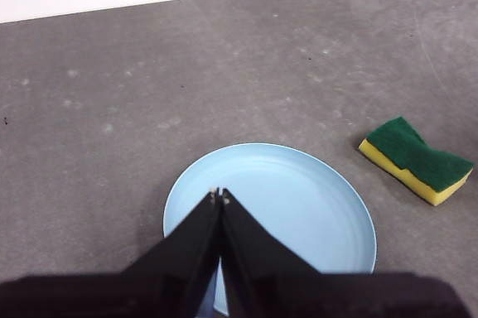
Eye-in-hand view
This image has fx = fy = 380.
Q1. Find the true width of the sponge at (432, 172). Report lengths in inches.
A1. 2.0 inches

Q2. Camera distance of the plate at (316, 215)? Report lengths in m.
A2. 0.393 meters

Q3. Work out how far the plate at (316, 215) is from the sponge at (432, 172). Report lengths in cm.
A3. 13.8 centimeters

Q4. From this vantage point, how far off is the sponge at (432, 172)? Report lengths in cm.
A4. 41.0 centimeters

